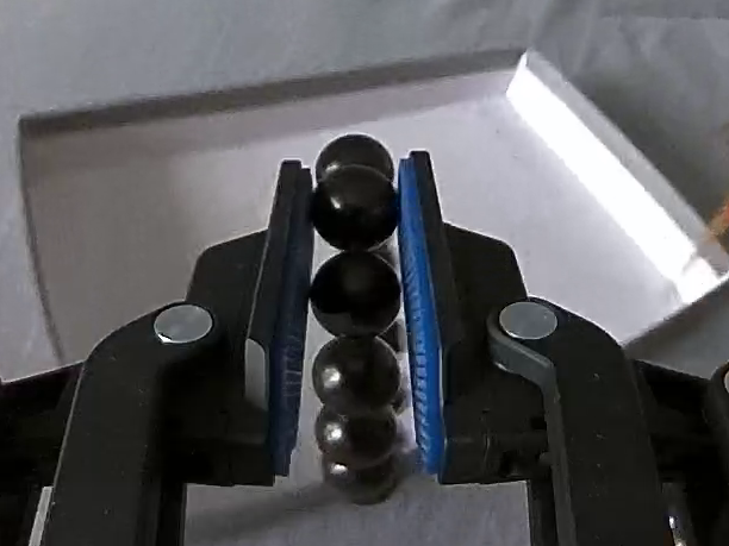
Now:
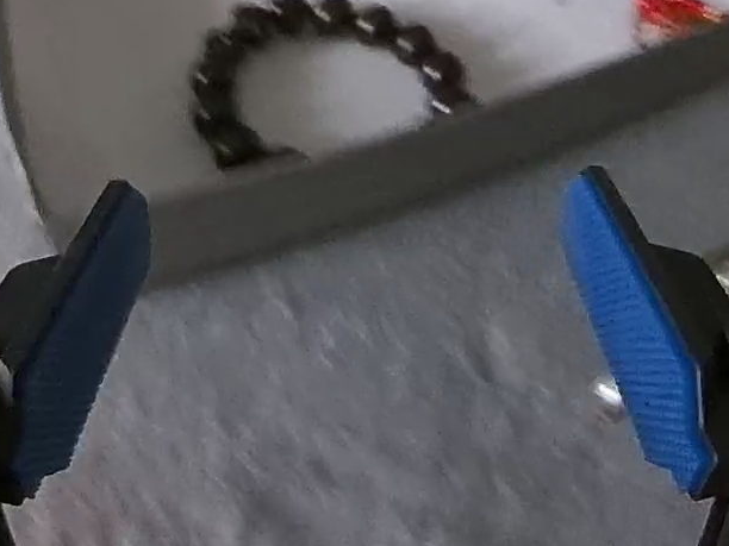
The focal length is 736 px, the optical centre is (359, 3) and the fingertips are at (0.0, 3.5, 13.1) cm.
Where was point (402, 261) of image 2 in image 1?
[369, 524]
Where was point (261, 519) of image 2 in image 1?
out of view
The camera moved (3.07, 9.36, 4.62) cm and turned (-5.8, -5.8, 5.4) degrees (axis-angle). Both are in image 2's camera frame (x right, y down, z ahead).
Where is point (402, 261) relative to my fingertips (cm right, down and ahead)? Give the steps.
Same point in image 1: (369, 524)
Lens distortion: too large to triangulate
Estimated depth ≈ 18.0 cm
Right of the camera ≈ 1.1 cm
Down from the camera ≈ 6.6 cm
Offset = (right, down, depth) - fingertips = (1.1, 6.6, 18.0) - (0.0, 3.5, 13.1) = (1.1, 3.1, 4.9) cm
Between the fingers? no
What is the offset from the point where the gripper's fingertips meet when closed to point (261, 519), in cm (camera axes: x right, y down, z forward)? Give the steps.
Same point in image 1: out of view, so can't triangulate
Estimated depth ≈ 12.4 cm
Right of the camera ≈ -2.0 cm
Down from the camera ≈ 10.7 cm
Offset = (right, down, depth) - fingertips = (-2.0, 10.7, 12.4) - (0.0, 3.5, 13.1) = (-2.0, 7.2, -0.7) cm
Between the fingers? no
